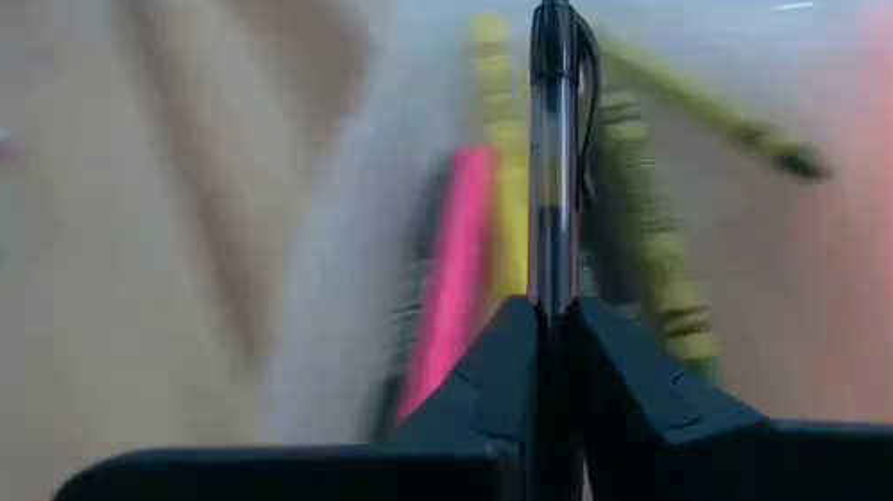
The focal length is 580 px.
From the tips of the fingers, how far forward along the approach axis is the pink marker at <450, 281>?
Approximately 4.5 cm

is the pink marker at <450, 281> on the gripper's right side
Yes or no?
No

